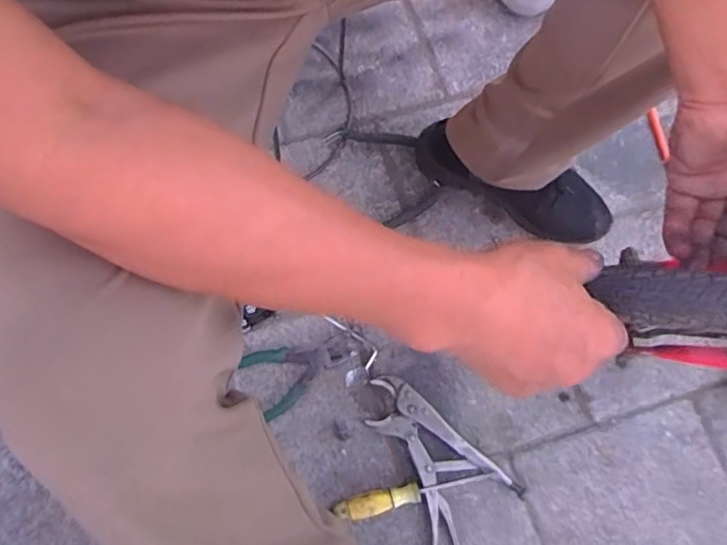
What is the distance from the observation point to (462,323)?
316 millimetres

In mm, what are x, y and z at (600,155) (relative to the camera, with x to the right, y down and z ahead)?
(347, -173, 844)

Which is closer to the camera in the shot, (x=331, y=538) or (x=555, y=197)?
(x=331, y=538)

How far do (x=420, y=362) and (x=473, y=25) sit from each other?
547 mm

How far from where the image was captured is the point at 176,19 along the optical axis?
36.3 centimetres

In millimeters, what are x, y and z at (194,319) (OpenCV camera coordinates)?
(-97, 27, 312)

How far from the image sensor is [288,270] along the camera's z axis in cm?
28.2

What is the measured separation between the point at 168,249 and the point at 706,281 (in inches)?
13.86

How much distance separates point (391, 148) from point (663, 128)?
398 millimetres

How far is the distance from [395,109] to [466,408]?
1.462 ft

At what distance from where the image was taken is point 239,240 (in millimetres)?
266

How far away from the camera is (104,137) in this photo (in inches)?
9.37

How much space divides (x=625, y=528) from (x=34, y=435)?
2.218 feet

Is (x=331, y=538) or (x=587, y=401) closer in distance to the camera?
(x=331, y=538)

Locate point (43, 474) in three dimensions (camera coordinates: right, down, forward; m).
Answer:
(-0.162, 0.102, 0.270)

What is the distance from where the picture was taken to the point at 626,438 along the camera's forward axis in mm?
726

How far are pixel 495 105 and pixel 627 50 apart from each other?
0.176m

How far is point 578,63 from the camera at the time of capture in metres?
0.541

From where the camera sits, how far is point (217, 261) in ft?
0.876

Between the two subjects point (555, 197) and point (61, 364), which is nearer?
point (61, 364)

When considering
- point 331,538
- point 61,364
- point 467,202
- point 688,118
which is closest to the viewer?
point 61,364

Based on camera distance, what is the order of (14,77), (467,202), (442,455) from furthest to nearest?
1. (467,202)
2. (442,455)
3. (14,77)

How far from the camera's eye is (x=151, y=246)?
0.841 ft
